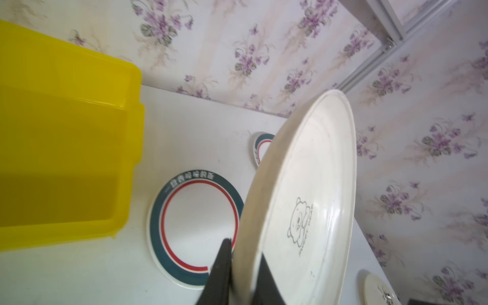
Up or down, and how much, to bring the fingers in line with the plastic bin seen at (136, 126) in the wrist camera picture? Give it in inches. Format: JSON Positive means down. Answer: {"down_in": -0.5}
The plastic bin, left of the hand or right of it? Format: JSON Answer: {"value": "left"}
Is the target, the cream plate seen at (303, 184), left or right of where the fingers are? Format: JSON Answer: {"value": "right"}
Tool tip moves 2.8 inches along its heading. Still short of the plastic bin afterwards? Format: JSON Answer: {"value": true}
